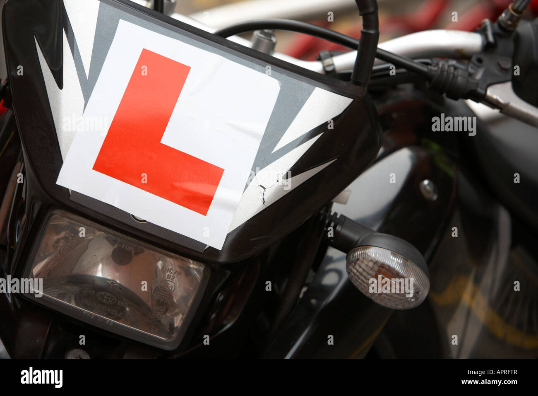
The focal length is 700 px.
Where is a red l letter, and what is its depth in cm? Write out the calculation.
Pixel: (146, 137)
Endpoints: (138, 58), (174, 202)
Span in pixels = sqrt((174 - 138)^2 + (202 - 58)^2) = 148 px
Physical span ≈ 11.4 cm
Depth = focal length * physical span / span in pixels = 700 * 11.4 / 148 = 53.9 cm
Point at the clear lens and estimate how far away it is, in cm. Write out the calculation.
Pixel: (115, 280)
Endpoints: (34, 247), (193, 312)
Span in pixels = sqrt((193 - 34)^2 + (312 - 247)^2) = 172 px
Physical span ≈ 13.5 cm
Depth = focal length * physical span / span in pixels = 700 * 13.5 / 172 = 54.9 cm
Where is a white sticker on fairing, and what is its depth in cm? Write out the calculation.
Pixel: (169, 134)
Endpoints: (164, 227), (176, 39)
Span in pixels = sqrt((176 - 164)^2 + (227 - 39)^2) = 188 px
Physical span ≈ 14.5 cm
Depth = focal length * physical span / span in pixels = 700 * 14.5 / 188 = 54.0 cm
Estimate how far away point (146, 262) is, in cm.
54.7
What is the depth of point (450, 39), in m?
0.706
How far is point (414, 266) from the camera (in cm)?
55.2
